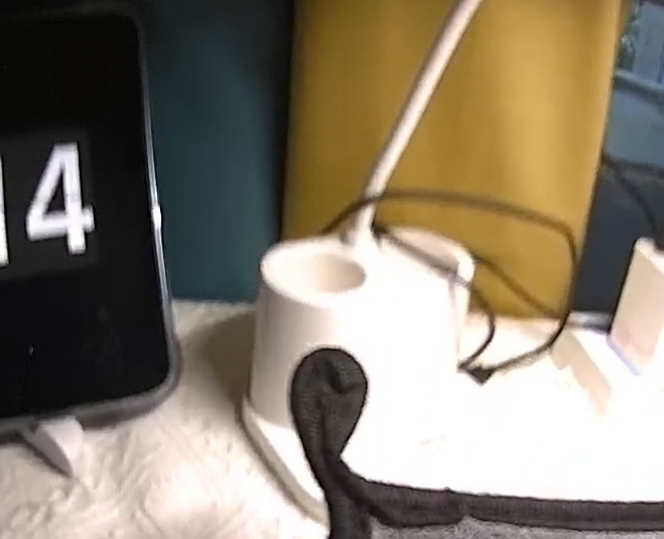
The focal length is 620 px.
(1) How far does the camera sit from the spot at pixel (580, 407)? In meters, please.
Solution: 0.279 meters
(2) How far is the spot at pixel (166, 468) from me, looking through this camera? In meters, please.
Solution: 0.224 meters
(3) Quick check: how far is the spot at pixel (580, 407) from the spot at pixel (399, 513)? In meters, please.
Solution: 0.182 meters
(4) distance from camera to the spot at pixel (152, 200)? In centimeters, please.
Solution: 25.4 centimeters
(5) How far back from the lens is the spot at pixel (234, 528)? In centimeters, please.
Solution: 20.0 centimeters
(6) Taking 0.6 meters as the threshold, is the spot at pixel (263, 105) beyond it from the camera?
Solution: No
